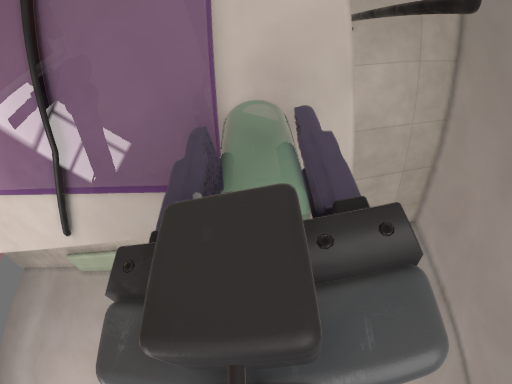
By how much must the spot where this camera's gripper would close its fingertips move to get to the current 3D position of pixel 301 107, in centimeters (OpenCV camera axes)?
(2.6, -1.3, -1.6)

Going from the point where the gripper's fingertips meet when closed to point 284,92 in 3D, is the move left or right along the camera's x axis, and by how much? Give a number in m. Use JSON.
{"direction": "right", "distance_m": 0.020}

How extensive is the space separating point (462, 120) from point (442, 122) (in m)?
0.142

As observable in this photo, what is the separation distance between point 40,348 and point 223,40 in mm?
2546

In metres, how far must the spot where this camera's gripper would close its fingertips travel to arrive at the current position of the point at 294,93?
0.047

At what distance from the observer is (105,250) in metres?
1.702

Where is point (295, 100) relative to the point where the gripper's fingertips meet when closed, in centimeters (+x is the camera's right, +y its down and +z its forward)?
(2.9, -3.0, 2.1)

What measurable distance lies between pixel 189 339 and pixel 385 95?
112.0 cm

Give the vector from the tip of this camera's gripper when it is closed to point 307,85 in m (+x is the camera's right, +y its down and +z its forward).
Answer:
(0.036, -0.039, 0.013)

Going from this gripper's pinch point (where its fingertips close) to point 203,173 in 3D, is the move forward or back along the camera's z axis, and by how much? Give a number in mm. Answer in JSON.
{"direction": "back", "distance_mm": 35}

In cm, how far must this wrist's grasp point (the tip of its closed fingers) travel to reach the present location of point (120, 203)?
17.1

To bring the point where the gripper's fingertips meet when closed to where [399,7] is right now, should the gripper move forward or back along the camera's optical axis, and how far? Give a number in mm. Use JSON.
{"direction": "forward", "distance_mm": 62}

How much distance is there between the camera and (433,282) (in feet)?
4.112

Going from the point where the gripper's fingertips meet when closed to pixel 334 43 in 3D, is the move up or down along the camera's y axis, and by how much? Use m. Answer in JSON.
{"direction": "up", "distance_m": 0.061}

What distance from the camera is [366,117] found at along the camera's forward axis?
1010 mm

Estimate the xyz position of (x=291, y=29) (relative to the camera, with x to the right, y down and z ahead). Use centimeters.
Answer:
(2.2, -9.9, 13.9)

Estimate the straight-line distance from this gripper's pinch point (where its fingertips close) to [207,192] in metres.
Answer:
0.049

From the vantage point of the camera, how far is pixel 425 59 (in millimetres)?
802

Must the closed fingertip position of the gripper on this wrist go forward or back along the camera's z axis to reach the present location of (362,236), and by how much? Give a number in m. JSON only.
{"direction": "back", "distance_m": 0.088}

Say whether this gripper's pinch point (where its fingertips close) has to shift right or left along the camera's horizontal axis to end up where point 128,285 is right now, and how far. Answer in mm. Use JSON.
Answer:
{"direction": "left", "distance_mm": 38}
